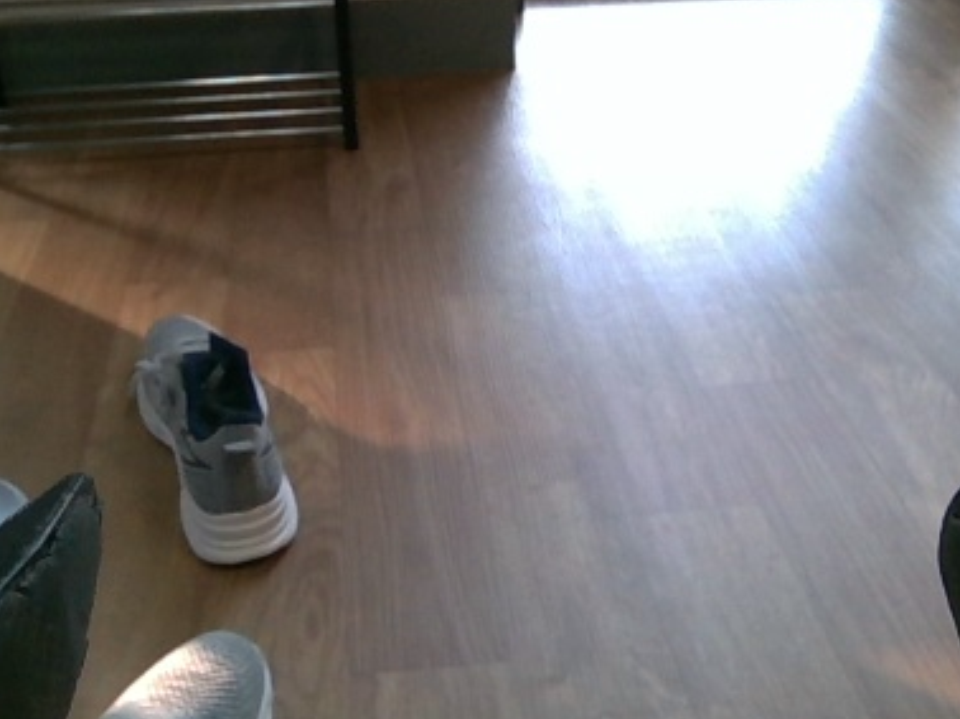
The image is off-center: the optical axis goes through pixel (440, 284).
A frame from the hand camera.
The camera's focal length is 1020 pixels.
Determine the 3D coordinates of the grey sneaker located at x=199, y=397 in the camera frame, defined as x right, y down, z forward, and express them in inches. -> (-6.6, 3.1, 27.7)
